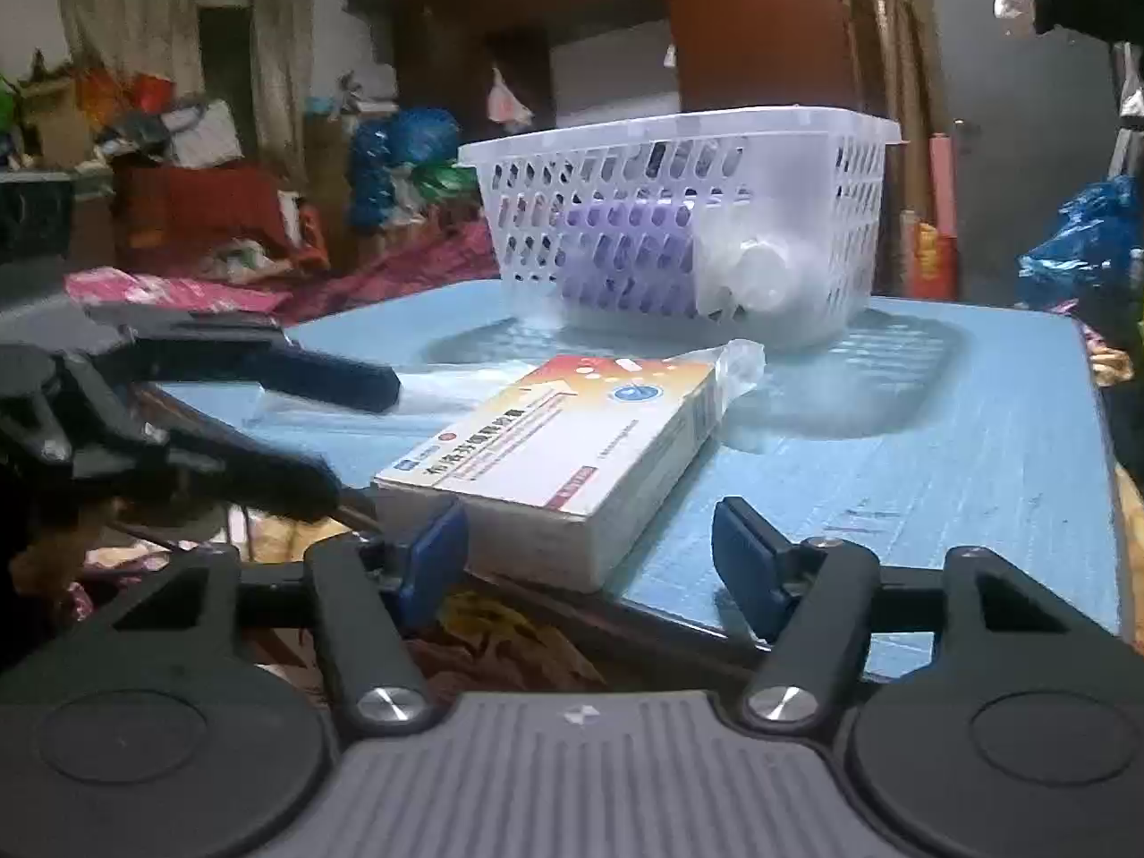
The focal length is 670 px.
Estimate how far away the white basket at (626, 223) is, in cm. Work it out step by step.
Actual size ≈ 12.5 cm
Edge pixels: (680, 114), (680, 334)
Apparent size = 334 - 114 = 220 px
Distance from the camera = focal length · actual size / apparent size = 670 · 12.5 / 220 = 38.1 cm
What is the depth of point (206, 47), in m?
3.188
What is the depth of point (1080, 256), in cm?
126.0
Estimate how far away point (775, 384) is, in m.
0.311
